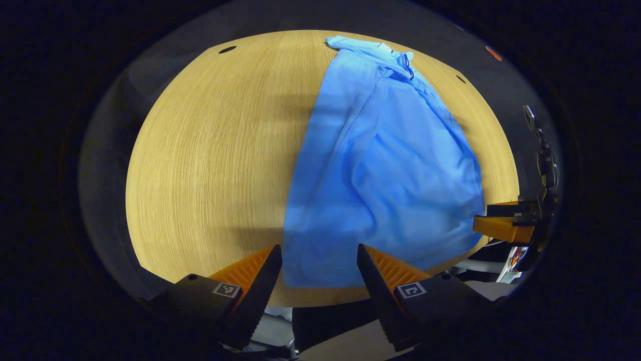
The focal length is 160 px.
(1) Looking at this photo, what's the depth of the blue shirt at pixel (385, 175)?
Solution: About 16 cm
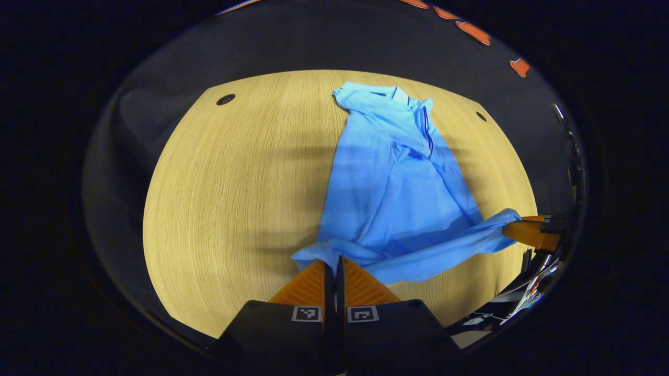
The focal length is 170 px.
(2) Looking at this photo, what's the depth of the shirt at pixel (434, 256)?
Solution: About 16 cm
